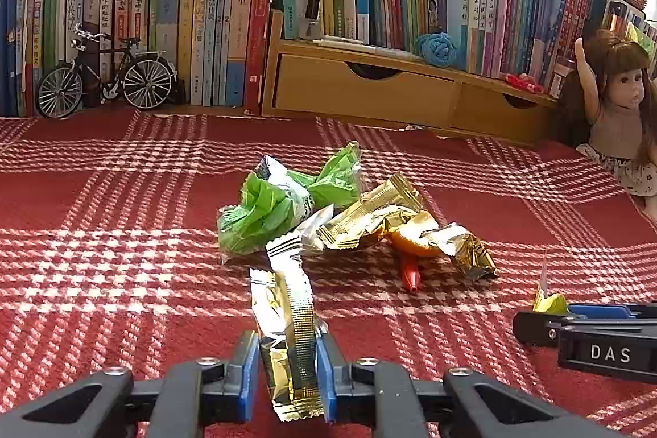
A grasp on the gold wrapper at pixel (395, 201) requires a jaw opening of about 28 millimeters.
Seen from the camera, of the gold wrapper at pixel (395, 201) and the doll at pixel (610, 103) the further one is the doll.
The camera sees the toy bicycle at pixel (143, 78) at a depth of 471 millimeters.
